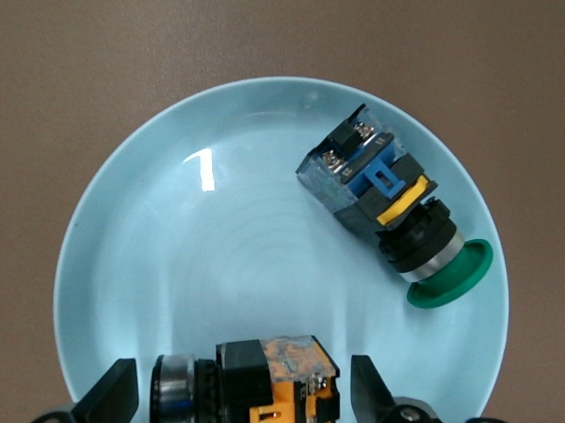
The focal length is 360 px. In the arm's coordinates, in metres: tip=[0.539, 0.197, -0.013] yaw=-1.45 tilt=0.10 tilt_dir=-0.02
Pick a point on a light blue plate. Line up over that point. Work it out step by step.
Light blue plate: pixel (202, 262)
Going straight down, the gripper lands at: (246, 364)
Gap right in the image ≈ -0.018 m
Gap up in the image ≈ 0.048 m
Image right, in the arm's axes = (cos(yaw), sin(yaw)) = (cos(-1.45), sin(-1.45)) = (0.121, -0.993)
Image up, in the arm's axes = (-sin(yaw), cos(yaw)) = (0.993, 0.121)
Move = gap right × image right + gap up × image up = -0.018 × (0.121, -0.993) + 0.048 × (0.993, 0.121) = (0.045, 0.024) m
New position = tip + move = (0.539, 0.197) + (0.045, 0.024) = (0.584, 0.221) m
Distance to move = √(0.045² + 0.024²) = 0.051 m
Lined up already (within 0.02 m)? 0.051 ≥ 0.02, so no
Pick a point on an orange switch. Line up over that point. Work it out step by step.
Orange switch: pixel (266, 393)
Going straight down, the gripper lands at: (246, 364)
Gap right in the image ≈ 0.010 m
Gap up in the image ≈ 0.004 m
Image right, in the arm's axes = (cos(yaw), sin(yaw)) = (cos(-1.45), sin(-1.45)) = (0.121, -0.993)
Image up, in the arm's axes = (-sin(yaw), cos(yaw)) = (0.993, 0.121)
Move = gap right × image right + gap up × image up = 0.010 × (0.121, -0.993) + 0.004 × (0.993, 0.121) = (0.005, -0.009) m
New position = tip + move = (0.539, 0.197) + (0.005, -0.009) = (0.544, 0.188) m
Distance to move = √(0.005² + (-0.009)²) = 0.010 m
Lined up already (within 0.02 m)? 0.010 < 0.02, so yes
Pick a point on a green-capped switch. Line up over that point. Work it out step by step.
Green-capped switch: pixel (388, 215)
Going straight down, the gripper lands at: (246, 364)
Gap right in the image ≈ 0.053 m
Gap up in the image ≈ 0.066 m
Image right, in the arm's axes = (cos(yaw), sin(yaw)) = (cos(-1.45), sin(-1.45)) = (0.121, -0.993)
Image up, in the arm's axes = (-sin(yaw), cos(yaw)) = (0.993, 0.121)
Move = gap right × image right + gap up × image up = 0.053 × (0.121, -0.993) + 0.066 × (0.993, 0.121) = (0.072, -0.045) m
New position = tip + move = (0.539, 0.197) + (0.072, -0.045) = (0.611, 0.152) m
Distance to move = √(0.072² + (-0.045)²) = 0.085 m
Lined up already (within 0.02 m)? 0.085 ≥ 0.02, so no
